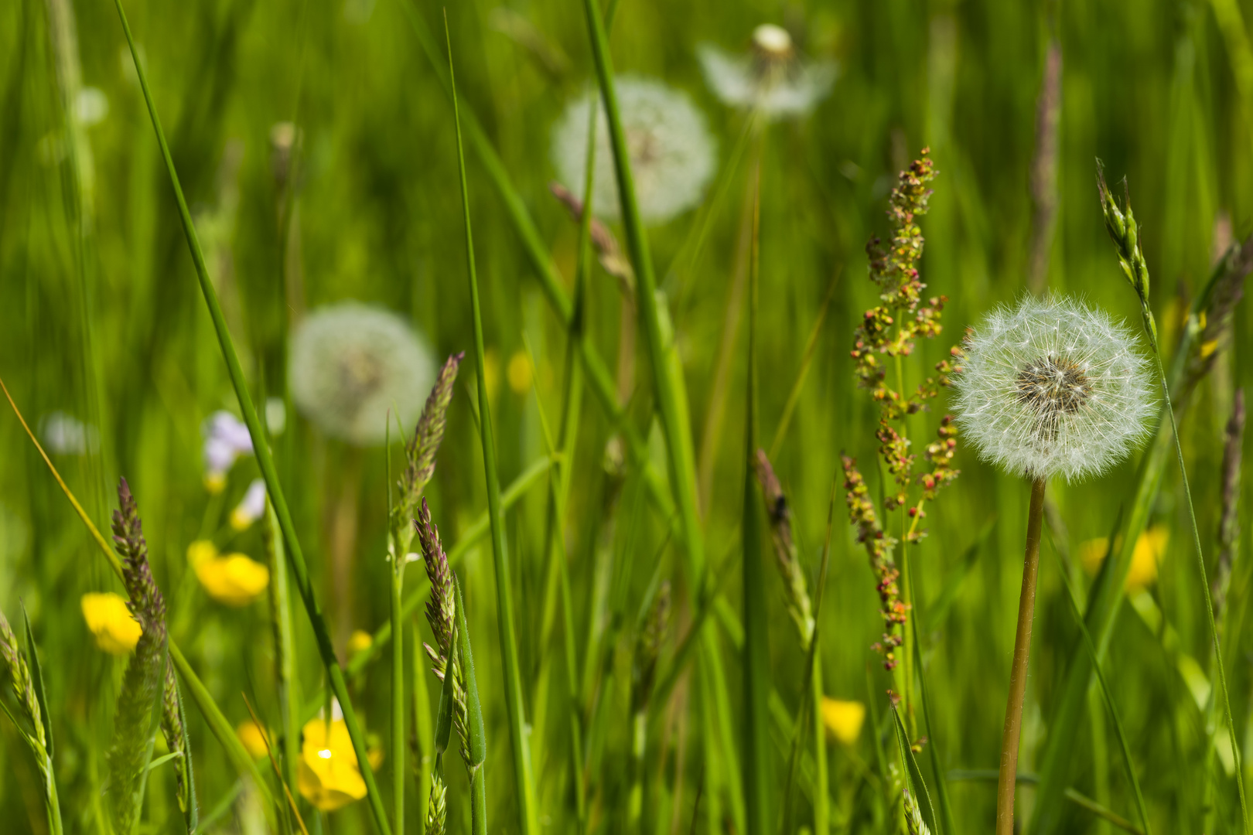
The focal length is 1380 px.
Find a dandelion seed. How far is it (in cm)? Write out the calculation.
Location: (1054, 390)
Opposite edges: (961, 372), (1152, 412)
Size in pixels = sqrt((1152 - 961)^2 + (412 - 372)^2) = 195 px
Physical size ≈ 4.5 cm
Distance from the camera = focal length * physical size / size in pixels = 1380 * 4.5 / 195 = 31.8 cm
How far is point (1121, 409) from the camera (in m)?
0.319
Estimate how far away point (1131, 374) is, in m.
0.317
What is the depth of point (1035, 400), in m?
0.322
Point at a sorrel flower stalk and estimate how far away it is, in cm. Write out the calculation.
Location: (897, 404)
Opposite edges: (890, 667), (923, 149)
Size in pixels = sqrt((923 - 890)^2 + (667 - 149)^2) = 519 px
Physical size ≈ 11.8 cm
Distance from the camera = focal length * physical size / size in pixels = 1380 * 11.8 / 519 = 31.4 cm
